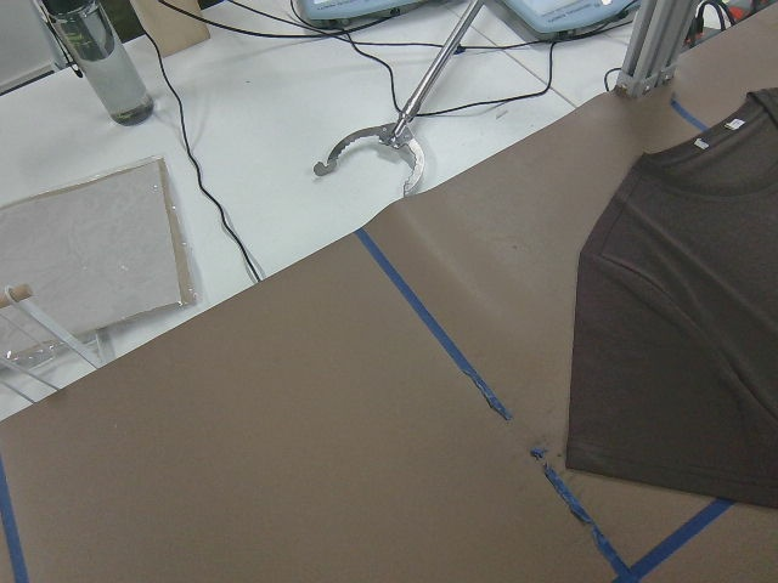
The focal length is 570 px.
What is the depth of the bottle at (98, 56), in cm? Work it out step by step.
Actual span: about 6.4 cm
Endpoints: (80, 67), (120, 45)
Apparent span = sqrt((120 - 80)^2 + (67 - 45)^2) = 46 px
Distance = focal length * actual span / apparent span = 570 * 6.4 / 46 = 79.3 cm
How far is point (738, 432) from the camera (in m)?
0.464
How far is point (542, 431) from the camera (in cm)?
47.9
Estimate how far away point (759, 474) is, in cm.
44.5
